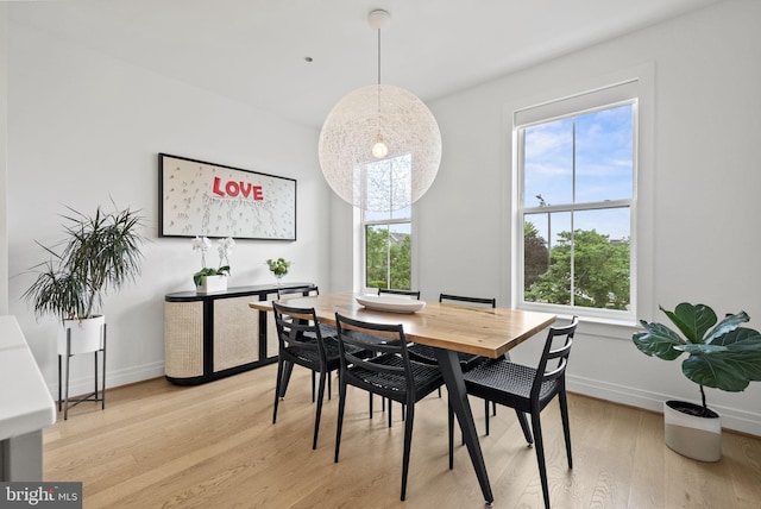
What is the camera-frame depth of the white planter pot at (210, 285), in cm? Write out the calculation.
Edge pixels: (197, 286), (227, 284)
Real size parallel to the image plane ≈ 28.3 cm
Size in the image = √((227 − 197)² + (286 − 284)²) = 30 px
Focal length ≈ 350 px
Distance from the camera = focal length × real size / size in the image = 350 × 28.3 / 30 = 330.2 cm
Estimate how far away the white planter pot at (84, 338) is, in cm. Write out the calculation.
Edge pixels: (57, 335), (104, 335)
Real size parallel to the image plane ≈ 33.5 cm
Size in the image = 104 − 57 = 47 px
Distance from the camera = focal length × real size / size in the image = 350 × 33.5 / 47 = 249.5 cm
